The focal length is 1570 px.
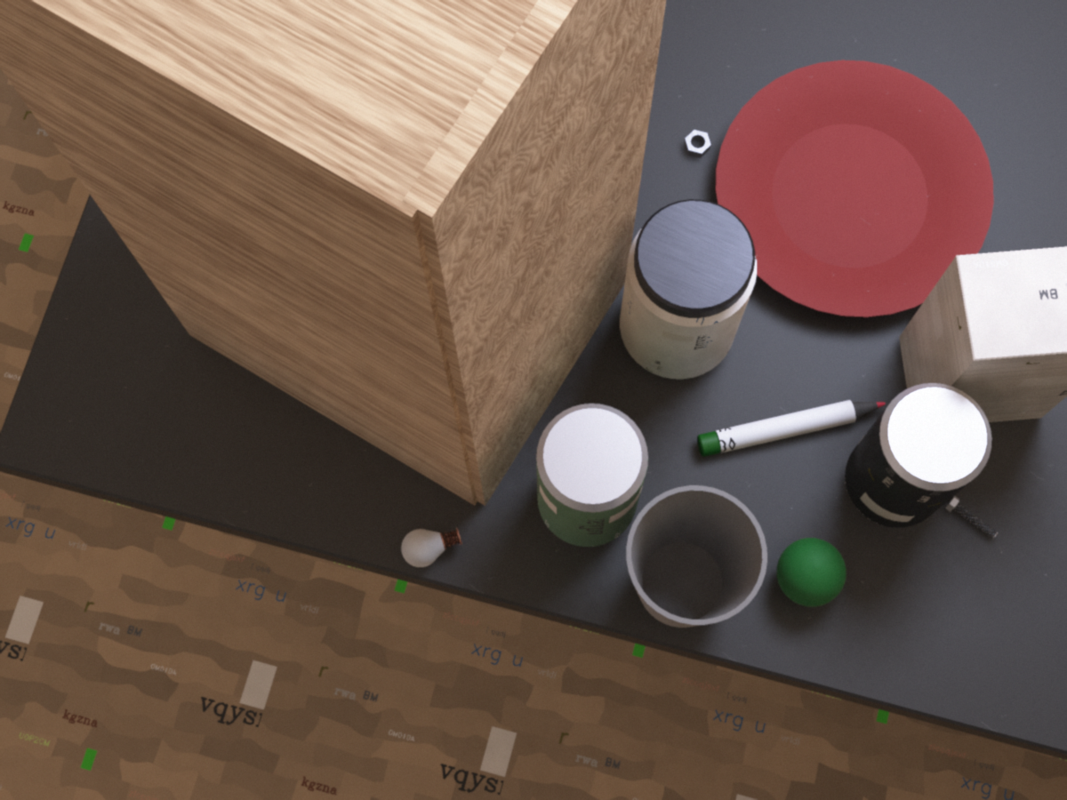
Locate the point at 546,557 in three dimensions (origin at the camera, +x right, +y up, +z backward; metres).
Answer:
(0.008, -0.104, -1.030)

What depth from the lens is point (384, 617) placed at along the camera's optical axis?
1.683 m

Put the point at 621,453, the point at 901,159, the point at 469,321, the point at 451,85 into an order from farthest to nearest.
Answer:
the point at 901,159
the point at 621,453
the point at 469,321
the point at 451,85

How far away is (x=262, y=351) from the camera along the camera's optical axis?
971 millimetres

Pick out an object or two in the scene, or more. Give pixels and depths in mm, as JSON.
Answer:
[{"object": "ball", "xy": [811, 572], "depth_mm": 982}, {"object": "jar", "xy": [686, 288], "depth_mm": 933}]

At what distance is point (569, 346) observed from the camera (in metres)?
1.003

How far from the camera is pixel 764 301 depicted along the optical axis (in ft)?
3.531

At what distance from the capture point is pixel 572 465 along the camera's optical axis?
3.021ft

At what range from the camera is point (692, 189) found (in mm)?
1099

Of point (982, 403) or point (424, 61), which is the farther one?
point (982, 403)

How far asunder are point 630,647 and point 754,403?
0.671 meters

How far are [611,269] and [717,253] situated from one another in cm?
8.1

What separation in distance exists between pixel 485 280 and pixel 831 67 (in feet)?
1.671

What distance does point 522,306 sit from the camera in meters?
0.793

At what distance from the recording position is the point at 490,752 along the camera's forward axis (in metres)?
1.644

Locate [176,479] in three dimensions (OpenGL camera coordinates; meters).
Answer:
(-0.238, -0.053, -1.046)

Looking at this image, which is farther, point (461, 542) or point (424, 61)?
point (461, 542)

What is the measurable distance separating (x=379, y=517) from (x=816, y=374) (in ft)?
1.018
